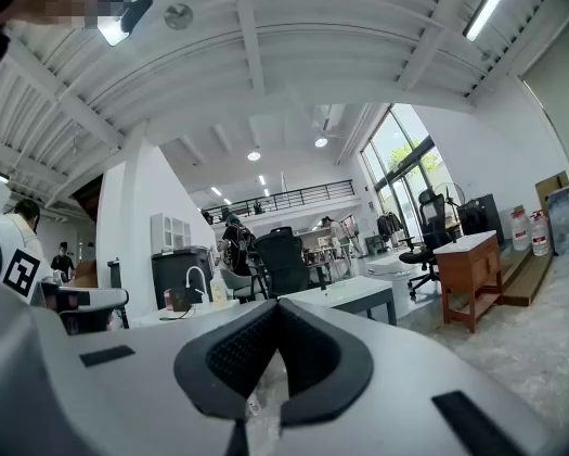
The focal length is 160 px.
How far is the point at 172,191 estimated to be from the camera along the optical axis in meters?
3.19

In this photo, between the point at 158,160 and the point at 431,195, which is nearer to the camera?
the point at 431,195

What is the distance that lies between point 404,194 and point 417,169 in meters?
1.01

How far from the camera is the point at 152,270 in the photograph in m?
1.35

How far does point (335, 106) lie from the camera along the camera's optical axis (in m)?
4.50

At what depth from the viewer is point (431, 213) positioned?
5.132 ft

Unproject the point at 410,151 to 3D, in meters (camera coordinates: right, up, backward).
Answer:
(3.657, 2.172, -3.786)

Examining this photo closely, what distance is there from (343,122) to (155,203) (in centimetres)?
657.4

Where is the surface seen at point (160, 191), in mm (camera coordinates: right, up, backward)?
(-2452, 704, -2727)

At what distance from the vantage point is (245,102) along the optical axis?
1.44 metres

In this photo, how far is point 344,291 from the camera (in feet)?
3.18

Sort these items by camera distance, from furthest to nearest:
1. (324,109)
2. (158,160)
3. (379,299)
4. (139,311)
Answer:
(324,109) > (158,160) > (139,311) > (379,299)

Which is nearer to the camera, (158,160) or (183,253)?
(183,253)

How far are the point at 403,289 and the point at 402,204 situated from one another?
413.5 centimetres

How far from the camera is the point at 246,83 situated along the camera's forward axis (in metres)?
1.38

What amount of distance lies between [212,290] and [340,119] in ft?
22.04

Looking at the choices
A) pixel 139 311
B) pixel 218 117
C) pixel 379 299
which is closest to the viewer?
pixel 379 299

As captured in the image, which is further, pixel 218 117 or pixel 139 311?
pixel 218 117

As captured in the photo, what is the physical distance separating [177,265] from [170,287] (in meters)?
0.23

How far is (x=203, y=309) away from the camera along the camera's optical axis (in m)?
1.14

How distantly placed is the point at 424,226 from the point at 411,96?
176.0cm

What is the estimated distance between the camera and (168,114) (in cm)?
140.8

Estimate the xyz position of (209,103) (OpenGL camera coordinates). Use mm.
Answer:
(-814, 1351, -1413)
